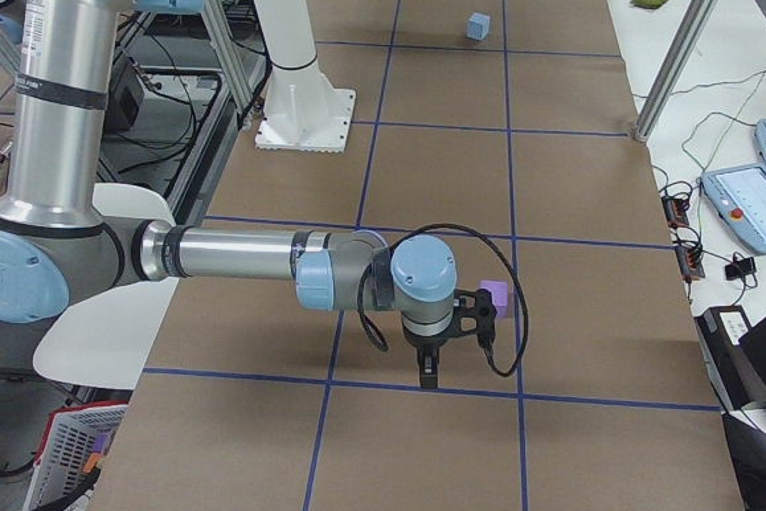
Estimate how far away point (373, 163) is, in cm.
137.8
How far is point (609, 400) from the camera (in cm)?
100.2
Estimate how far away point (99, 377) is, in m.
1.424
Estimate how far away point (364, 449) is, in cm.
94.4
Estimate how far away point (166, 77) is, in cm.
276.5
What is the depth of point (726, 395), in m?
1.101
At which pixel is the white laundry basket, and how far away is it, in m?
(76, 438), 1.651 m
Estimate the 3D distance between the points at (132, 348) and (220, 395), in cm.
65.2
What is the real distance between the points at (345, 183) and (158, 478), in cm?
79.5
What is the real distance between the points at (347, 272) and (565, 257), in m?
0.757
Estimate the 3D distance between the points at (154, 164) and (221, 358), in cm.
168.0
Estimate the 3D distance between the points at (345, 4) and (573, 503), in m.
1.784
